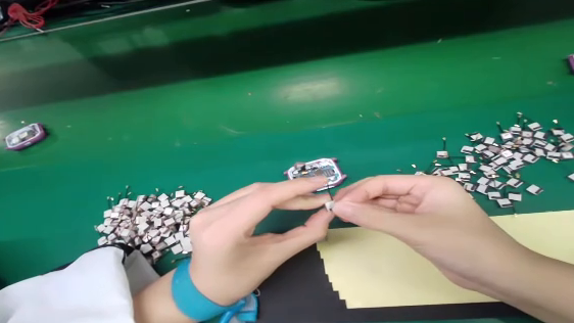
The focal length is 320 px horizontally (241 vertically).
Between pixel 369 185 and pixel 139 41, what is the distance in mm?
716

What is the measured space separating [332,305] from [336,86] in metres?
0.293

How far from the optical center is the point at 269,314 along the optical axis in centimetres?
23.4

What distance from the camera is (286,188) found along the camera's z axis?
174 mm

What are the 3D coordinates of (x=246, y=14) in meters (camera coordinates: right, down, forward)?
(-0.075, -0.362, 0.581)

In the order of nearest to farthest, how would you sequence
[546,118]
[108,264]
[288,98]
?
1. [108,264]
2. [546,118]
3. [288,98]

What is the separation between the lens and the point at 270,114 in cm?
36.3

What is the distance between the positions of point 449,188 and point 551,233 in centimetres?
12.3

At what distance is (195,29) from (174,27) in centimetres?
4.4

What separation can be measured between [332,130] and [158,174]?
0.633ft

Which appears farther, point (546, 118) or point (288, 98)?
point (288, 98)

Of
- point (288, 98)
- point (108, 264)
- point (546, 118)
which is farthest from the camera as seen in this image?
point (288, 98)

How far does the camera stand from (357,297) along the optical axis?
0.771ft

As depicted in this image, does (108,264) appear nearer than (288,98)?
Yes

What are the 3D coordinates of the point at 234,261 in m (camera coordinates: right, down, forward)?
(-0.029, 0.073, 0.177)

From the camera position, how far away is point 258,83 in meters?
0.413

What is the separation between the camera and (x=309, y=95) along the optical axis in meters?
0.372

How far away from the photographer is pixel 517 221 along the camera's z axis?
0.813 ft

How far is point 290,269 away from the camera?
0.252 metres

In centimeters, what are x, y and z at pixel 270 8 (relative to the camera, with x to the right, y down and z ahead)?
(-2.9, -36.4, 56.3)

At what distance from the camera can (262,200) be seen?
16.8 cm

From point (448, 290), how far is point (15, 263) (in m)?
0.382

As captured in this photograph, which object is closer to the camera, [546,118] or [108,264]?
[108,264]
